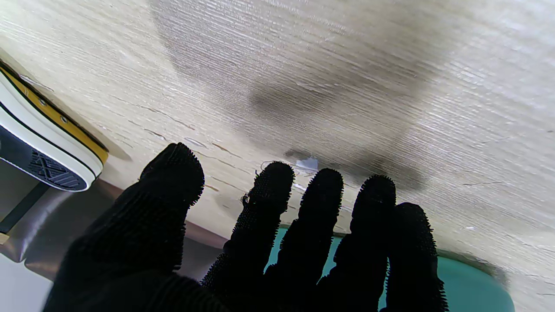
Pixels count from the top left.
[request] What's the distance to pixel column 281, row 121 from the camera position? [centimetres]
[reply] Around 12.2cm
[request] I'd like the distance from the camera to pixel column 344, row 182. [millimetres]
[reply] Around 146mm
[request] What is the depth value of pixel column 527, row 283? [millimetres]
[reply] Around 155mm
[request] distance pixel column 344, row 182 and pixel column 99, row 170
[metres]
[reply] Around 0.294m
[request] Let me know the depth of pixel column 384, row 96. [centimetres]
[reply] Around 8.6cm
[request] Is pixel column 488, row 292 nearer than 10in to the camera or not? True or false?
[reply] True
